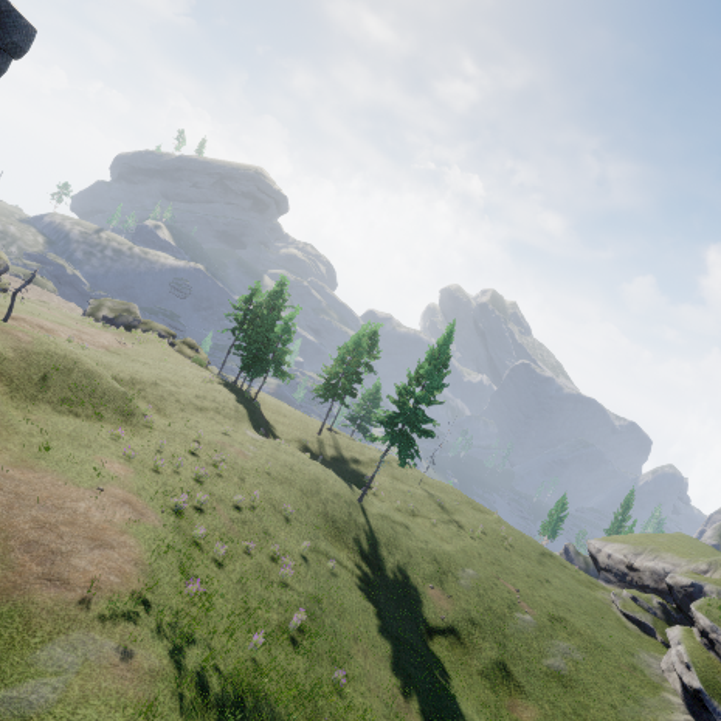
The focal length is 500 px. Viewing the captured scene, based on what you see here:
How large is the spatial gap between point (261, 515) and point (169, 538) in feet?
27.0

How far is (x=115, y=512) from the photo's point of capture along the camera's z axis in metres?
18.5

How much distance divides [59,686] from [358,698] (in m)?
12.7

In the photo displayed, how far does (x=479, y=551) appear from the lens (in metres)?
41.6

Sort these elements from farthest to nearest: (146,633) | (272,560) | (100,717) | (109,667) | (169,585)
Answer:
(272,560) > (169,585) > (146,633) > (109,667) > (100,717)

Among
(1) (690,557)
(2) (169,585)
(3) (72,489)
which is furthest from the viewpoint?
(1) (690,557)

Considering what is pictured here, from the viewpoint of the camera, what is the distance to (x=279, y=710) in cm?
1702

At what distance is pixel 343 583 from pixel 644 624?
28.2m

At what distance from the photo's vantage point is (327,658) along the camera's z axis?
71.5 feet

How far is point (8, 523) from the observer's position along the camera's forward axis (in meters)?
16.8

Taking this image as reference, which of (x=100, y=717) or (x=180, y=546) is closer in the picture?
(x=100, y=717)

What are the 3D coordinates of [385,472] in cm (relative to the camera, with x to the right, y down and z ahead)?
(292, 1164, 5315)

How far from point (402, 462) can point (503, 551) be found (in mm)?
15016

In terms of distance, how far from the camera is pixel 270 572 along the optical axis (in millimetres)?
24130

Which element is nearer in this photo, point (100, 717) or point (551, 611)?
point (100, 717)

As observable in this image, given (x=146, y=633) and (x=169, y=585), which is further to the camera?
(x=169, y=585)

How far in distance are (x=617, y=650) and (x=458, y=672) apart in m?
14.3

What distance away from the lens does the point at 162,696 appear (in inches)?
520

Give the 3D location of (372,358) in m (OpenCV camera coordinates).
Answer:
(1.79, -0.31, 59.36)

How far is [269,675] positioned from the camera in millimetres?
17968

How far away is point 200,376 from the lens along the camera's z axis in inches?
1892

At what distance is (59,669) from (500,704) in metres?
23.2

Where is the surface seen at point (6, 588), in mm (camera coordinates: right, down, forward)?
(-9273, 5994, 14577)
